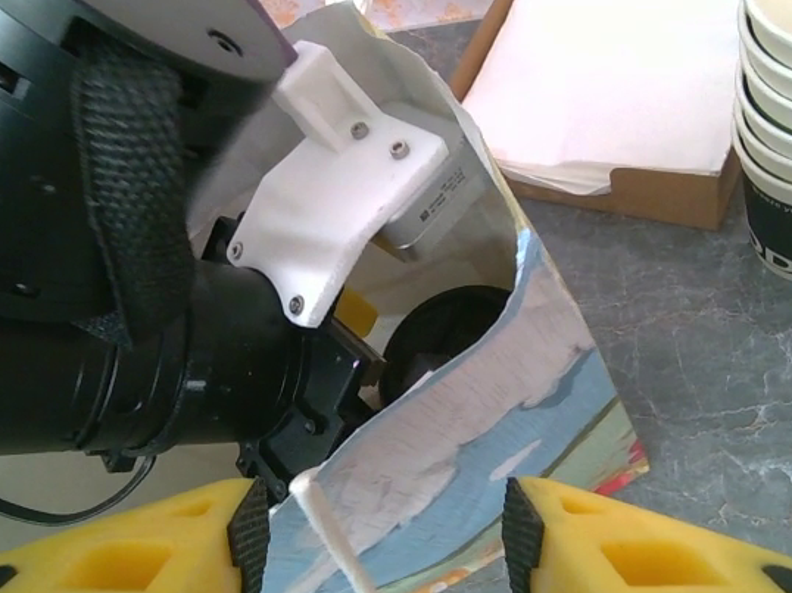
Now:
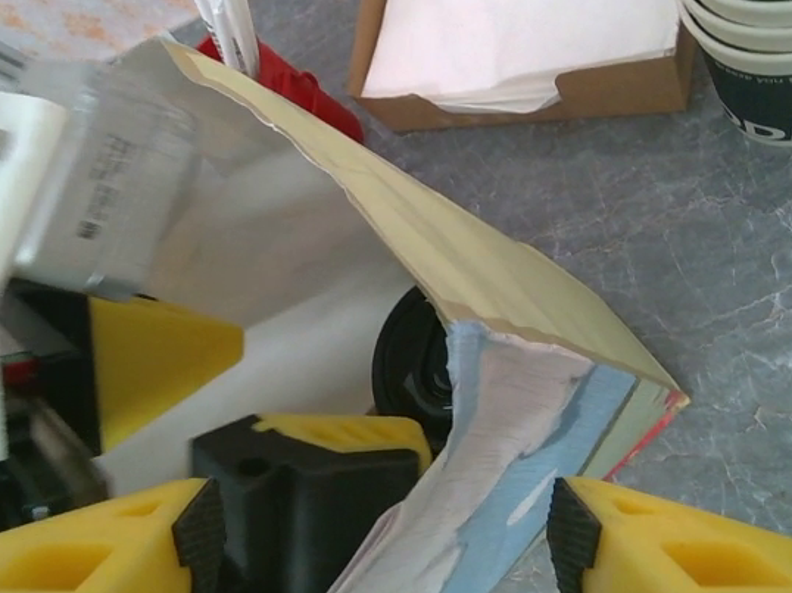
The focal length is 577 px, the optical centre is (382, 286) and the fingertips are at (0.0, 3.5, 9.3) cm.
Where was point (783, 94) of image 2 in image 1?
out of view
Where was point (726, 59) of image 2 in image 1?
[762, 184]
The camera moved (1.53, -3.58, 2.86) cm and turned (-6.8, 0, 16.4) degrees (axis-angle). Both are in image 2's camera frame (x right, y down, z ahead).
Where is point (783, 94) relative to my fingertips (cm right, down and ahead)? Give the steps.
Match in image 1: out of view, so can't triangulate
Depth by eye ≈ 23.8 cm
Right of the camera ≈ 16.8 cm
Down from the camera ≈ -8.0 cm
From the fingertips = (right, down, depth) - fingertips = (16.8, -8.0, 23.8) - (0.0, 3.5, 9.3) = (16.8, -11.5, 14.5) cm
Is that point where the fingertips would close? no
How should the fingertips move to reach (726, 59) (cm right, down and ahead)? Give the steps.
Match in image 1: (762, 184)
Lens distortion: small
Without the rotation = (762, 184) rotated by (6.8, 0, -16.4) degrees = (721, 3)
Parallax in y = 3 - 59 = -56 px
Pixels from centre = 3 - 286 = -283 px
Depth = (focal length * move down - pixels from centre * move ahead) / parallax = (577 * (-3.58) - (-283) * 2.86) / (-56) = (-2065.66 - (-809.38)) / (-56) = -1256.28 / (-56) = 22.4 cm
Right of the camera ≈ 13.5 cm
Down from the camera ≈ -9.0 cm
From the fingertips = (right, down, depth) - fingertips = (13.5, -9.0, 22.4) - (0.0, 3.5, 9.3) = (13.5, -12.5, 13.1) cm
Is that point where the fingertips would close? no
